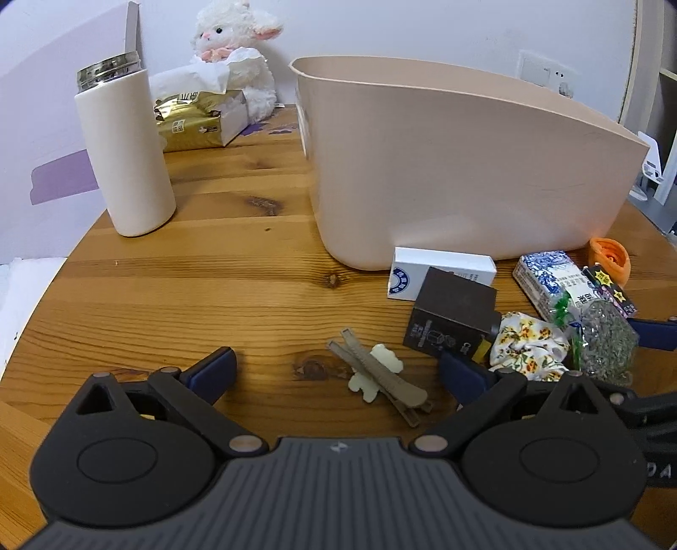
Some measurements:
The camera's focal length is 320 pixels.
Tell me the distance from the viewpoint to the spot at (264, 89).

44.4cm.

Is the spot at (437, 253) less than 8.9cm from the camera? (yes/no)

No.

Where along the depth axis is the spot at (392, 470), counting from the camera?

5.2cm.

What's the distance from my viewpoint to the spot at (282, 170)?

31.4cm.

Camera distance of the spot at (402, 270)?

16.8cm.

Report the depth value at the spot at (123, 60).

14.9cm.

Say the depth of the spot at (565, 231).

18.3cm.

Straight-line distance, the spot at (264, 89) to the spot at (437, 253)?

44.0cm.

